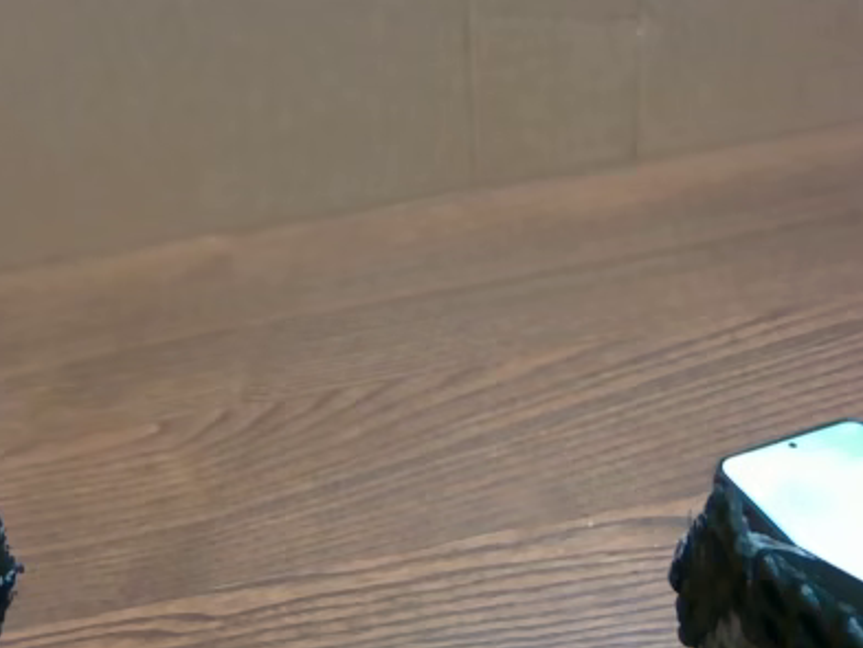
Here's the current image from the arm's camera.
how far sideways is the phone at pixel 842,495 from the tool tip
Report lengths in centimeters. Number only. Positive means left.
-19.6
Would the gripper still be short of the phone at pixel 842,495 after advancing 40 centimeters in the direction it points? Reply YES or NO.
NO
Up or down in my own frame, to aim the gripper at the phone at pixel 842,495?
down
